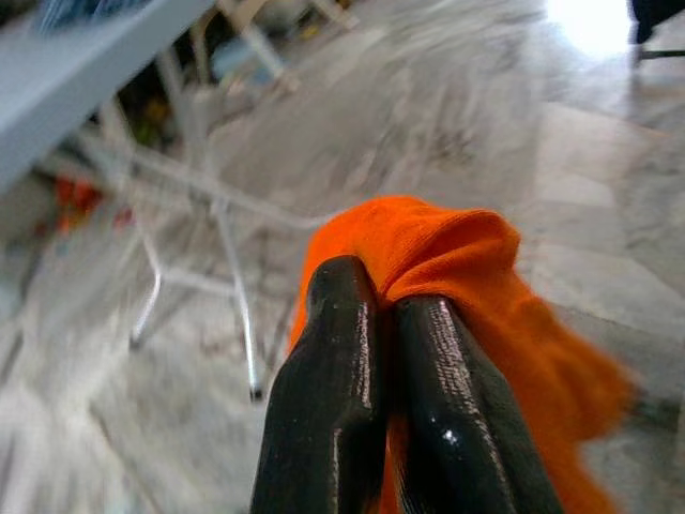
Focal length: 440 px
Which of these two is further from the camera: point (111, 57), point (527, 210)?
Depth comparison of point (111, 57) and point (527, 210): the farther is point (527, 210).
Assess if point (177, 452) is at a larger distance from the camera than point (55, 138). (Y/N)
Y
Give me the depth of point (95, 455).
The distance between the lens and point (95, 455) is 107.9 cm.
the camera and point (248, 329) less than 76 cm apart? (Y/N)
N
